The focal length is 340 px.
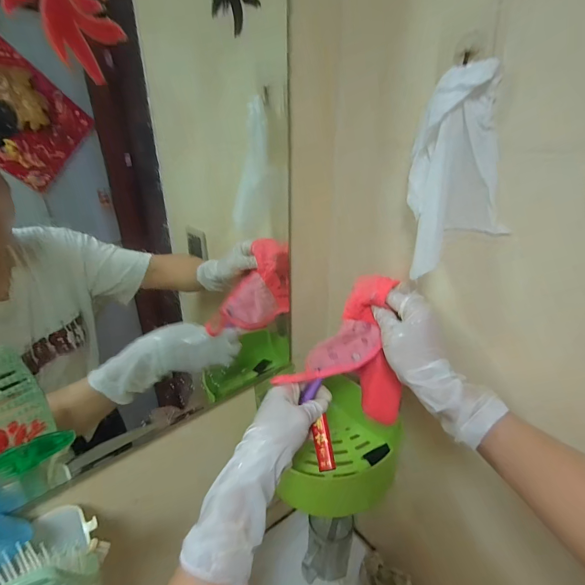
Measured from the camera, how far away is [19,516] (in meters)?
0.30

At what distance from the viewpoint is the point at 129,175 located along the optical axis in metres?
1.39

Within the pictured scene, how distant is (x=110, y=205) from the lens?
139.4 centimetres

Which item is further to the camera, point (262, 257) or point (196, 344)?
point (262, 257)

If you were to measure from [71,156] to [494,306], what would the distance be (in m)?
1.47

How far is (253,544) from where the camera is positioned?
0.922 ft

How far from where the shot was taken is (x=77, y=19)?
0.23 metres

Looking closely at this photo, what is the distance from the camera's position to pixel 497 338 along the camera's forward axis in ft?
1.14

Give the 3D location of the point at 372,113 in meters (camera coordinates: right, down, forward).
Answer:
(0.097, -0.217, 0.406)

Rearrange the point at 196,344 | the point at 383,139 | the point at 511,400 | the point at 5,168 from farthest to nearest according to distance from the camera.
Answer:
the point at 5,168 > the point at 196,344 > the point at 383,139 > the point at 511,400

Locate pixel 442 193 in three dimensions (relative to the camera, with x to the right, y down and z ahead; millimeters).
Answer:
(144, -95, 322)

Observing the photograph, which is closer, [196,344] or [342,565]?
[196,344]

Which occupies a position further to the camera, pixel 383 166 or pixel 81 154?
pixel 81 154

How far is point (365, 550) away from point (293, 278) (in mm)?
548

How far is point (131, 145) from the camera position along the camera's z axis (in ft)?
4.45

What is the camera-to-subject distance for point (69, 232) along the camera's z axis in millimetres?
731

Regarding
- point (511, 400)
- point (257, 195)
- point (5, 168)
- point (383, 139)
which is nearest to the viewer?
point (511, 400)

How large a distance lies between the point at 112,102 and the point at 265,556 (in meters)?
1.50

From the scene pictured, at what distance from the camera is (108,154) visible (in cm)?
133.1

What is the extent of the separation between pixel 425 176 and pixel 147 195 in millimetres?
1385

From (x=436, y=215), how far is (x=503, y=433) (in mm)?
205

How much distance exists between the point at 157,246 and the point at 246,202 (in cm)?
111.6

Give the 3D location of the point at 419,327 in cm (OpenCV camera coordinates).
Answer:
(13.3, 3.6, 35.1)
